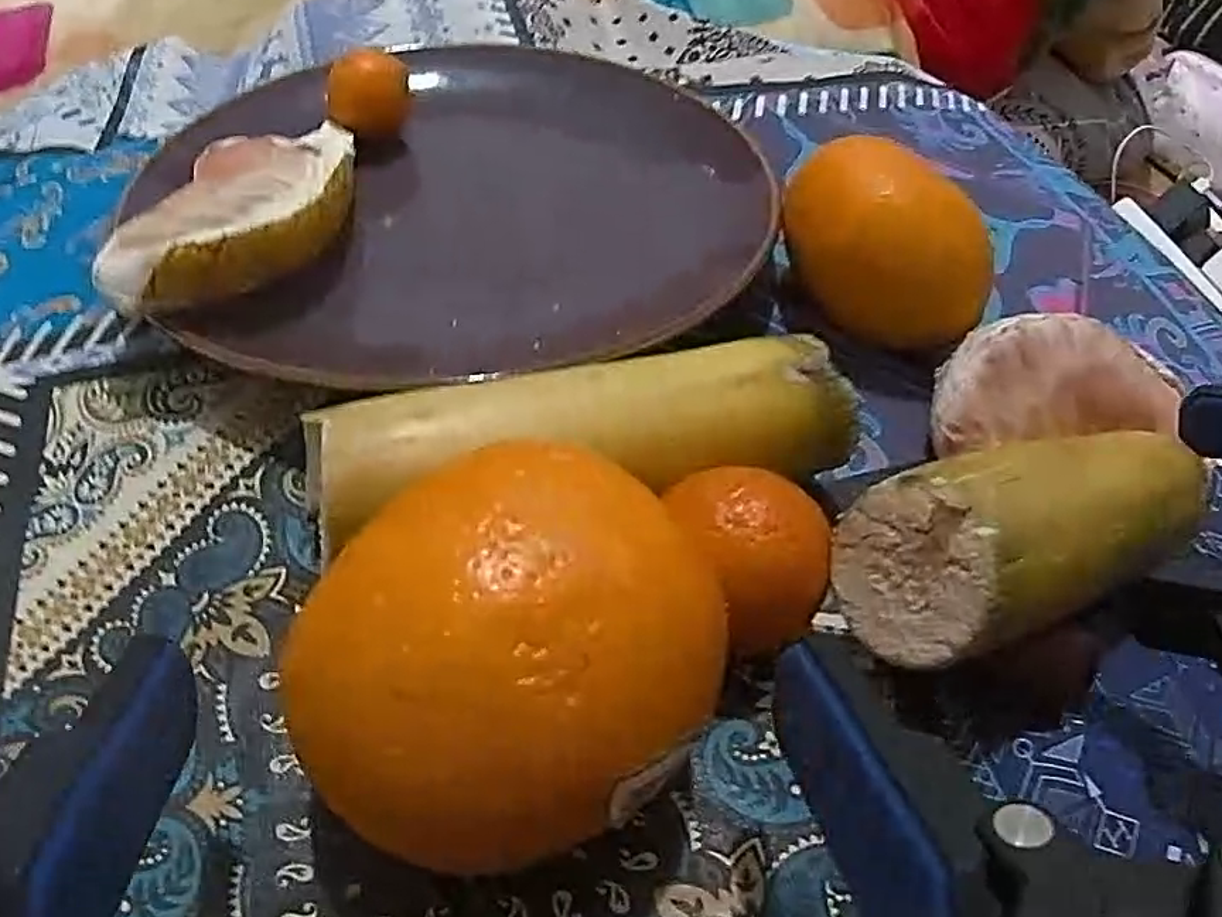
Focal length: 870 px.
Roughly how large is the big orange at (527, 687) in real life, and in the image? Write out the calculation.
Real size ~ 5.0 cm
Edge pixels: (367, 527), (640, 800)
Size in the image = sqrt((640 - 367)**2 + (800 - 527)**2) = 386 px
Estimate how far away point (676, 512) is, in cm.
14.9
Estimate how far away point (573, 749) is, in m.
0.096
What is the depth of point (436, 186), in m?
0.269
